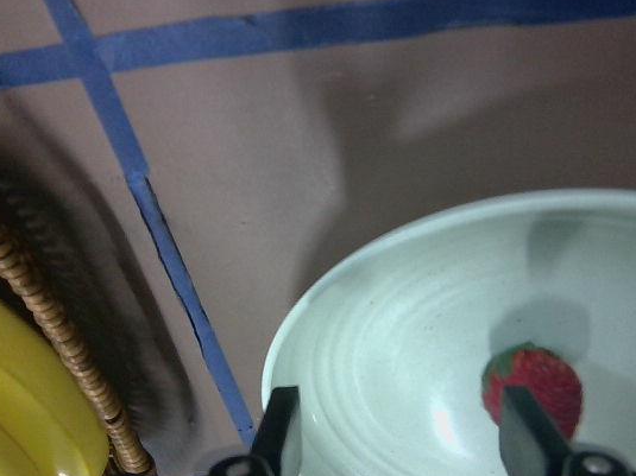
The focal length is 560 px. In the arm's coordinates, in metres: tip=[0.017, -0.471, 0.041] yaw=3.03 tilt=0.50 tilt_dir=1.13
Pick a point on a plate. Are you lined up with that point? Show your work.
Plate: at (376, 349)
Spot straight below the gripper: (415, 324)
Gap right in the picture ≈ -0.013 m
Gap up in the picture ≈ -0.015 m
Picture right, in the arm's axes = (cos(yaw), sin(yaw)) = (cos(3.03), sin(3.03)) = (-0.994, 0.111)
Picture up, in the arm's axes = (-sin(yaw), cos(yaw)) = (-0.111, -0.994)
Move = gap right × picture right + gap up × picture up = -0.013 × (-0.994, 0.111) + (-0.015) × (-0.111, -0.994) = (0.015, 0.013) m
Target = tip + move = (0.017, -0.471) + (0.015, 0.013) = (0.032, -0.458) m
Length of the move = √(0.015² + 0.013²) = 0.01985 m
Lined up (within 0.02 m)? 0.01985 < 0.02, so yes
